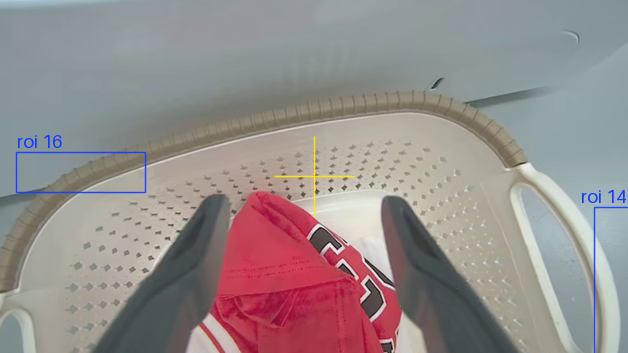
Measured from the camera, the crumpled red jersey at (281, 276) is twenty-six centimetres away.
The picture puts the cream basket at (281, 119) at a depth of twenty-two centimetres.
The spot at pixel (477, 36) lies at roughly twenty-three centimetres from the camera.
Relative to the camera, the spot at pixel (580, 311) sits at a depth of thirty-four centimetres.
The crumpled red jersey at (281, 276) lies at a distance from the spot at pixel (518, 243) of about fourteen centimetres.
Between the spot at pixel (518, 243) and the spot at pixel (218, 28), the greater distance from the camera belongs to the spot at pixel (518, 243).
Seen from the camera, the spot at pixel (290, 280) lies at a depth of twenty-six centimetres.
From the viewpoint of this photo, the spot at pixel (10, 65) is fifteen centimetres away.
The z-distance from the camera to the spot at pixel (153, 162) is twenty-two centimetres.
